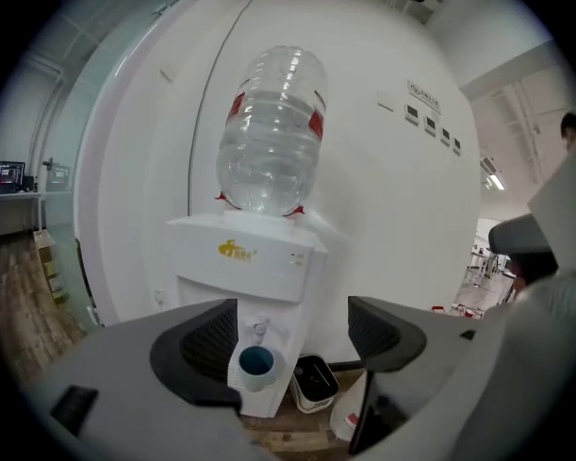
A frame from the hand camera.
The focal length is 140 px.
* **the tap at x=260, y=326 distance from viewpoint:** 0.237 m
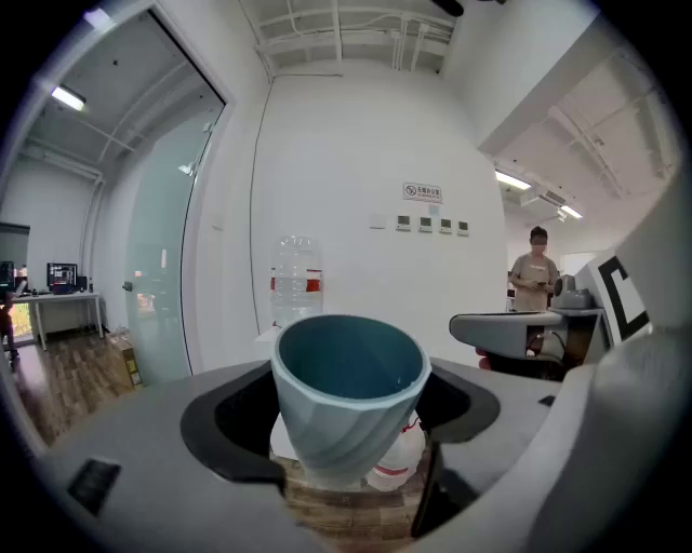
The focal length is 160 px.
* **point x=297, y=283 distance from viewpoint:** 0.709 m
